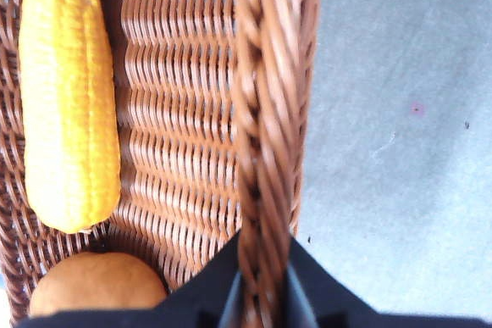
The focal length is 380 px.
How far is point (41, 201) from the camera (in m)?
0.191
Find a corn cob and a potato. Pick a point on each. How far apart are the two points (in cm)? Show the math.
Corn cob: pixel (70, 97), depth ~ 18.4 cm
Potato: pixel (95, 283), depth ~ 19.6 cm
Gap across the image ~ 9.3 cm
Depth gap = 19.6 - 18.4 = 1.2 cm
Total distance = sqrt(gap across the image**2 + depth gap**2) = sqrt(9.3**2 + 1.2**2) = 9.4 cm
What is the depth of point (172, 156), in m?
0.190
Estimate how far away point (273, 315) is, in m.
0.101
